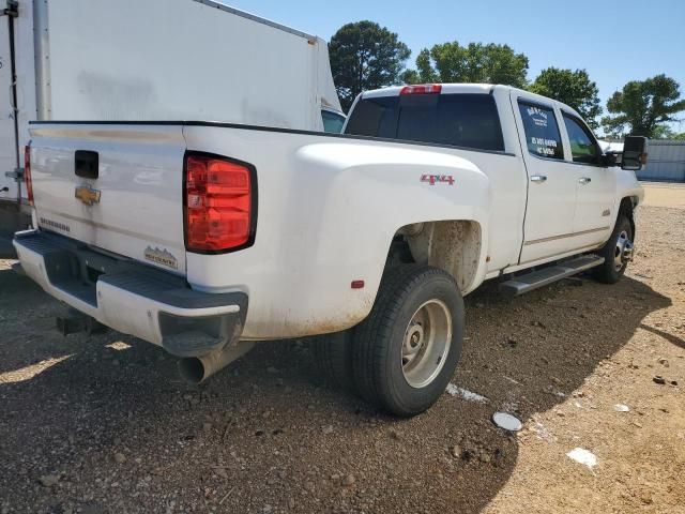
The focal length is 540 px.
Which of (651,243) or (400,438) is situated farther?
(651,243)

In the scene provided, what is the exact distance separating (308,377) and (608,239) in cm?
408

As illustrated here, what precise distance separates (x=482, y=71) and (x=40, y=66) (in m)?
60.4

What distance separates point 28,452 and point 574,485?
2.60 metres

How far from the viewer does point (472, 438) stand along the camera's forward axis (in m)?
2.93

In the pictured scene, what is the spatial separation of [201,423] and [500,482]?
61.1 inches

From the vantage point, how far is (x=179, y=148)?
218cm

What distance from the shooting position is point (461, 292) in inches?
137

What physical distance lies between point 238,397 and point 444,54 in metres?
61.4

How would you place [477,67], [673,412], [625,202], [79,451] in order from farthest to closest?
1. [477,67]
2. [625,202]
3. [673,412]
4. [79,451]

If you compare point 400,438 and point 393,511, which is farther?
point 400,438

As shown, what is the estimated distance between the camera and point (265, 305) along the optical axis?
231 cm

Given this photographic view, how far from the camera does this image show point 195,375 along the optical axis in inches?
93.7

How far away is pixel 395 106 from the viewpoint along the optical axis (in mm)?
4660

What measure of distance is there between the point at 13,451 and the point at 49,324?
1842 mm

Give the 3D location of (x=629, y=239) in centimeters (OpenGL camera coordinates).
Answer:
(347, 21, -655)

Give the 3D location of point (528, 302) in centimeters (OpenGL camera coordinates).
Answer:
(185, -45, -541)

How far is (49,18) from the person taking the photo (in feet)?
15.9

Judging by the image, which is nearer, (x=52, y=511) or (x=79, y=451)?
(x=52, y=511)

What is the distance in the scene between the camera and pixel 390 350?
2.77 metres

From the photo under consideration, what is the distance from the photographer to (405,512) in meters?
2.33

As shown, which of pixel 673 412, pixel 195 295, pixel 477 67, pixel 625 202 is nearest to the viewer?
pixel 195 295

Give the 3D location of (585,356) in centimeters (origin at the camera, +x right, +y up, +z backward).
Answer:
(187, -76, -417)
